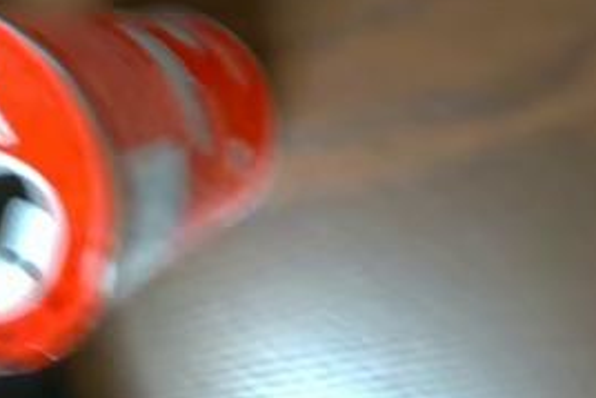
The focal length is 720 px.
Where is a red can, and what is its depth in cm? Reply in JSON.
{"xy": [23, 147], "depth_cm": 12.9}
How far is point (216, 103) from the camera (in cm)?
17.5
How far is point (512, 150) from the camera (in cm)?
20.3
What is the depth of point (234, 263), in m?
0.23
